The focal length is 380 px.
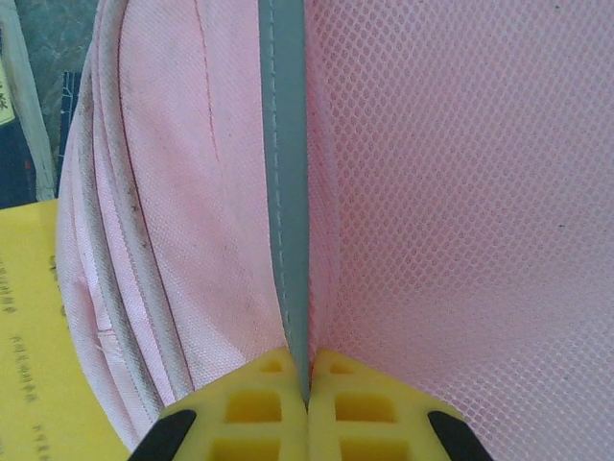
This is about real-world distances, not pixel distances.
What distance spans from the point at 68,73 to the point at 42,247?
0.191 m

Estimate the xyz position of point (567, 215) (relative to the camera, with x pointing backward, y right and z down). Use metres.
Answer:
(-0.093, 0.064, -0.003)

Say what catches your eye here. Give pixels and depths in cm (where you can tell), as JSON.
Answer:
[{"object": "grey strip", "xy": [286, 192], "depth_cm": 7.9}, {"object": "yellow book", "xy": [29, 336]}]

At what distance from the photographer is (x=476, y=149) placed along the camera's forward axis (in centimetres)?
9.3

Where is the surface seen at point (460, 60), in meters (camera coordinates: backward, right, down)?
(-0.089, 0.036, -0.040)

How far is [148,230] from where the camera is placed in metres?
0.128

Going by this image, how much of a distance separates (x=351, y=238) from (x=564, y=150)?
57 mm

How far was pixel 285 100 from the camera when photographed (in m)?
0.079

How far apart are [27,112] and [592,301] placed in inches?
16.30

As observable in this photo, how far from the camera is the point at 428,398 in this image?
68 millimetres

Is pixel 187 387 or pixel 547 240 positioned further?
pixel 187 387

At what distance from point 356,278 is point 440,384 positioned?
0.119 ft

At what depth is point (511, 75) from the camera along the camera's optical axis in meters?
0.089

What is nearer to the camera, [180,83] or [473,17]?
[473,17]

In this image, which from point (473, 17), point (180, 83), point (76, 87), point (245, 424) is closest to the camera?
point (245, 424)

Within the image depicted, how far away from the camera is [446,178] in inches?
3.72

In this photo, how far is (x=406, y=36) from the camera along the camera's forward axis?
0.088m

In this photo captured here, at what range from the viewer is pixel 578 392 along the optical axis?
0.095 metres
